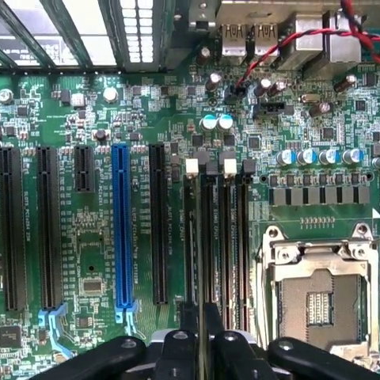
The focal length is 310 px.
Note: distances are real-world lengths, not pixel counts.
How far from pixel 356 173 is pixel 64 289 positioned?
187 millimetres

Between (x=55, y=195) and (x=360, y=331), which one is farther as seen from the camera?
(x=360, y=331)

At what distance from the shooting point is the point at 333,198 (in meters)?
0.186

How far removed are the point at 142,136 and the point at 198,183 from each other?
0.042 meters

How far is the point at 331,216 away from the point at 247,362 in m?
0.133

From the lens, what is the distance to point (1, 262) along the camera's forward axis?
165mm

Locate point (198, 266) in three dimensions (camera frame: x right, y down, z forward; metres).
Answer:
(0.005, 0.045, 0.180)

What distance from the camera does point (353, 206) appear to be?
193 mm

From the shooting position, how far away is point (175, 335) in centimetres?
10.1

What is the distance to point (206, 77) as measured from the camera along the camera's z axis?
183 millimetres

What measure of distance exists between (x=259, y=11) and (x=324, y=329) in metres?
0.182

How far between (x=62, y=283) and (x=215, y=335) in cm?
10.8

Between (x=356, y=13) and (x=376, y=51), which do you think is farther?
(x=376, y=51)

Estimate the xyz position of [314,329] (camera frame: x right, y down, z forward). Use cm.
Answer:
(7.5, 8.4, 18.9)

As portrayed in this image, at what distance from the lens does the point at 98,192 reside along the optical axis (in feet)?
0.579

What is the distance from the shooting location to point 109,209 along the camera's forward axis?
177 mm

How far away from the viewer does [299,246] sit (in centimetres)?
18.7

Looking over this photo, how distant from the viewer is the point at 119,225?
0.169m

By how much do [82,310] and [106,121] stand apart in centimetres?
11.0

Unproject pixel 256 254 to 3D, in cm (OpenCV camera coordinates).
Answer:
(3.9, 3.8, 18.6)
